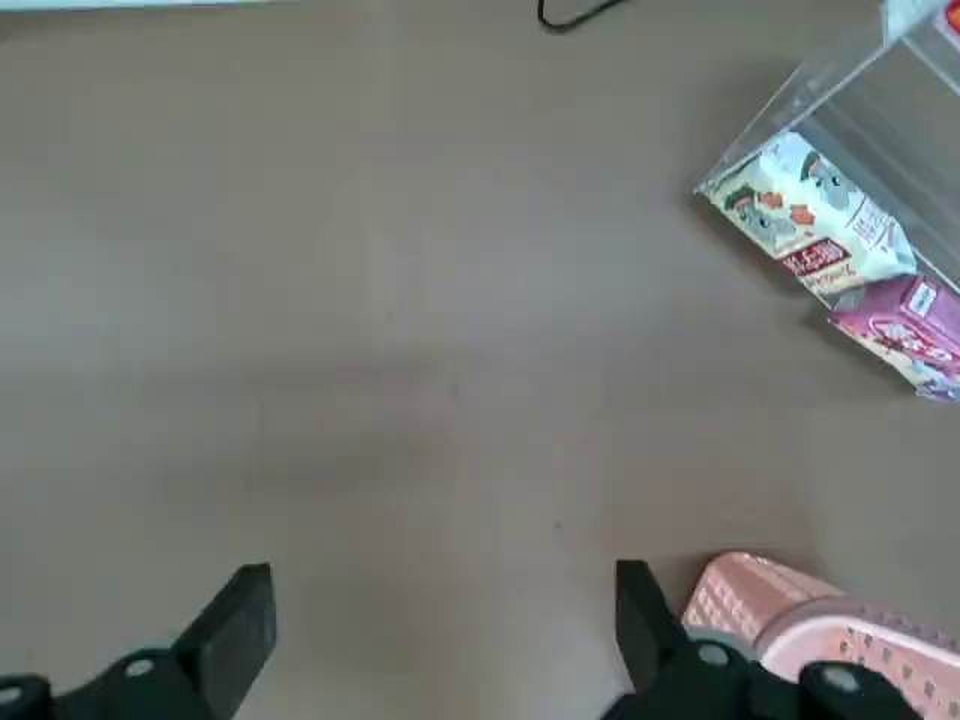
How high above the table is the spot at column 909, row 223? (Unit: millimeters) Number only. 98
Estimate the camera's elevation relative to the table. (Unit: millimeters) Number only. 580
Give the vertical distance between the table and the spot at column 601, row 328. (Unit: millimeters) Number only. 0
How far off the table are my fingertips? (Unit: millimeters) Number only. 430
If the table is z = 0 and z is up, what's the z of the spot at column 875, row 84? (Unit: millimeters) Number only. 109
